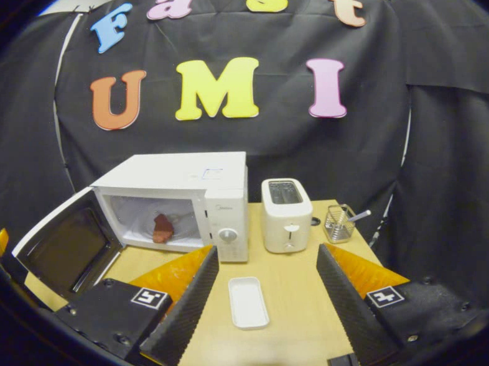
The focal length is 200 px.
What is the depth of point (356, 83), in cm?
74.9
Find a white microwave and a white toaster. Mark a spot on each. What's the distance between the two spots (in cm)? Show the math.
White microwave: at (183, 182), depth: about 42.8 cm
White toaster: at (285, 216), depth: about 47.4 cm
Gap across the image: about 25.6 cm
Depth gap = 47.4 - 42.8 = 4.6 cm
Straight-line distance = sqrt(gap across the image^2 + depth gap^2) = sqrt(25.6^2 + 4.6^2) = 26.0 cm
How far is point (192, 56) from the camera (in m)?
0.687
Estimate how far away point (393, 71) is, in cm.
70.6
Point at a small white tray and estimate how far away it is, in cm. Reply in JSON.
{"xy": [247, 302], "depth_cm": 35.0}
